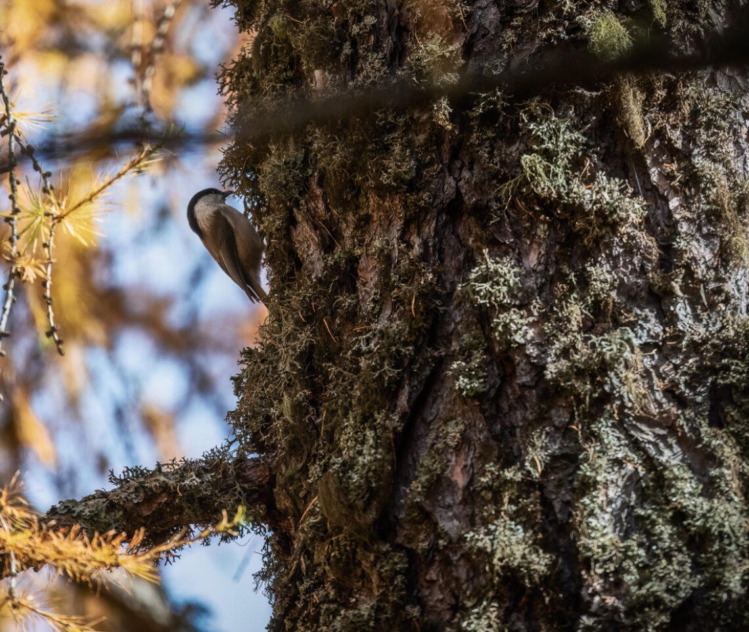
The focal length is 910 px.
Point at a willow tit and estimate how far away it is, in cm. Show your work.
Position in the image: (228, 240)
Endpoints: (199, 192), (263, 298)
Apparent size = √((263 − 199)² + (298 − 192)²) = 124 px
Physical size ≈ 11.0 cm
Distance from the camera = focal length × physical size / apparent size = 910 × 11.0 / 124 = 80.7 cm
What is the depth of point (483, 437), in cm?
48.4
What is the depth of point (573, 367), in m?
0.48
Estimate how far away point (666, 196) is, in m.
0.50
